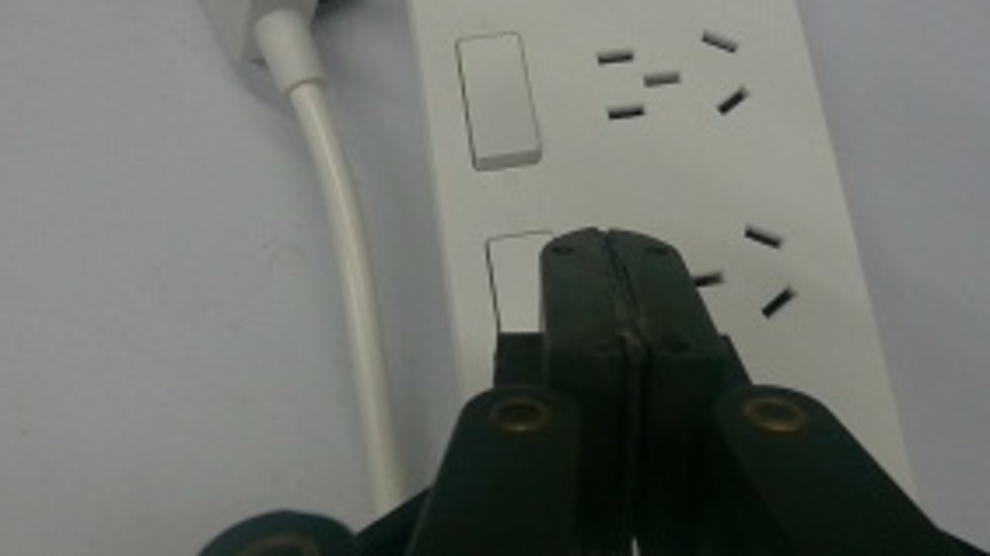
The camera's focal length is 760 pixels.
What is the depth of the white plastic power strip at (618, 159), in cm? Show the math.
Actual size ≈ 8.2 cm
Opposite edges: (438, 185), (826, 130)
Apparent size = √((826 - 438)² + (185 - 130)²) = 392 px
Distance from the camera = focal length · actual size / apparent size = 760 · 8.2 / 392 = 15.9 cm
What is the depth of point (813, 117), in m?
0.161
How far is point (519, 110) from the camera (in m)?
0.158
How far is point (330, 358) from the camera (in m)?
0.171
